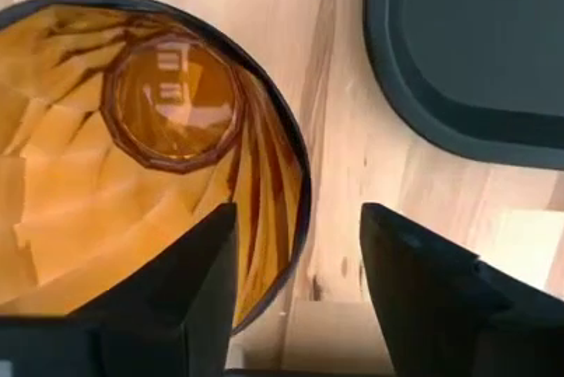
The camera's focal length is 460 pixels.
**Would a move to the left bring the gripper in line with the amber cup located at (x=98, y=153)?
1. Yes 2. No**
1. Yes

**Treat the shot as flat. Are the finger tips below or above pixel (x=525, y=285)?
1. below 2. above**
2. above

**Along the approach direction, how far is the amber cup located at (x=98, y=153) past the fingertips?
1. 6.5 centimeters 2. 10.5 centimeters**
2. 10.5 centimeters

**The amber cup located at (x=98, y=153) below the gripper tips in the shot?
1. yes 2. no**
2. no

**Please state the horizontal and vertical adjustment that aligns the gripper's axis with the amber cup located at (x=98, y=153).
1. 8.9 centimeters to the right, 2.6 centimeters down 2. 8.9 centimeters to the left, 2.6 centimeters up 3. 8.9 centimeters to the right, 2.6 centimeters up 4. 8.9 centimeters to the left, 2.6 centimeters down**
4. 8.9 centimeters to the left, 2.6 centimeters down

